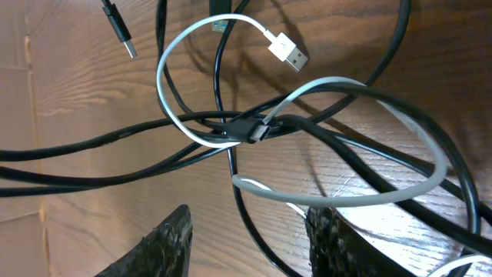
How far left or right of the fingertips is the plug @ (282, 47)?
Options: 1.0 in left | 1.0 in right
1.0 in right
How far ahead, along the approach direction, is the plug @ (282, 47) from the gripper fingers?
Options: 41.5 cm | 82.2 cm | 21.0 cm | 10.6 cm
10.6 cm
